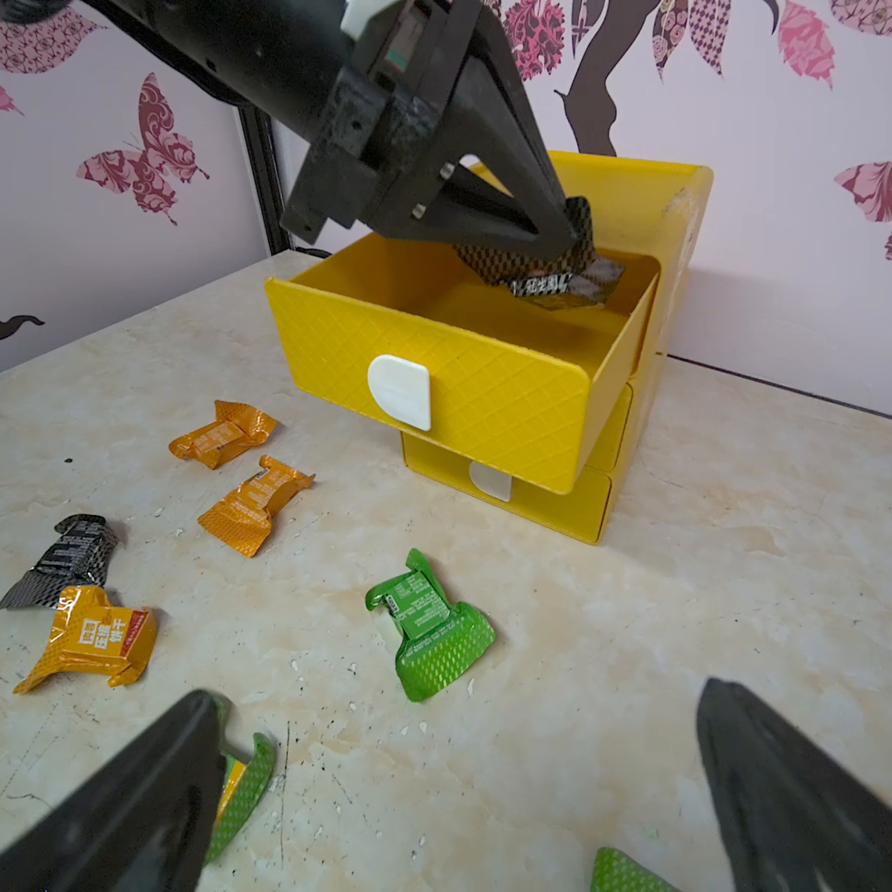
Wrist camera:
The gripper needs to line up with the black cookie packet @ <76, 559>; what side-to-side move does that take?
left by 295 millimeters
The gripper needs to line up with the yellow drawer @ <527, 373>; what side-to-side move does that take?
right by 26 millimeters
how far forward must the claw go to be level with the yellow drawer @ <527, 373>
approximately 140 millimeters
Based on the wrist camera, what up or down move of the end effector aligns it with the yellow drawer @ <527, 373>?
up by 12 millimeters
Moving forward 100 millimeters along where it's aimed, does the hand stay short of the black cookie packet @ <76, 559>?
yes
